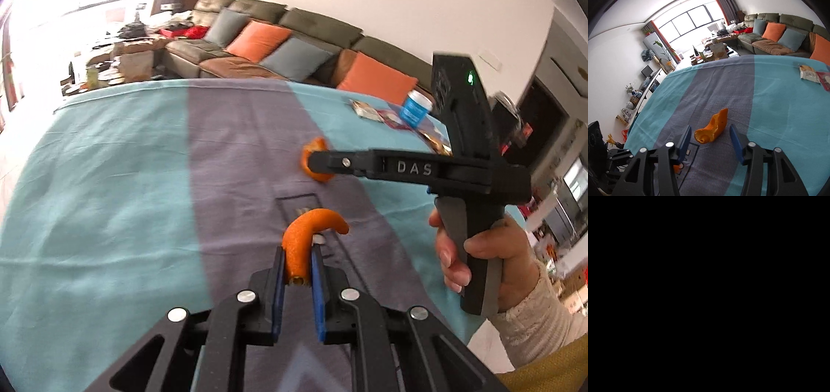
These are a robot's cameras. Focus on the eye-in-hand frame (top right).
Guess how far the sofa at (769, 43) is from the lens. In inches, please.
The sofa at (769, 43) has a depth from the camera of 35 inches.
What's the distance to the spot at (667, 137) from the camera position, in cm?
In this image, the depth of the spot at (667, 137) is roughly 16 centimetres.
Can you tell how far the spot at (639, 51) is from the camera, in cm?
The spot at (639, 51) appears at a camera distance of 196 centimetres.
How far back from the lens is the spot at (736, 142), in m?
The spot at (736, 142) has a depth from the camera of 0.08 metres.
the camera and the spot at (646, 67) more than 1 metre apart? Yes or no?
yes
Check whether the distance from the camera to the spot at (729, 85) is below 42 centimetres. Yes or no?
yes
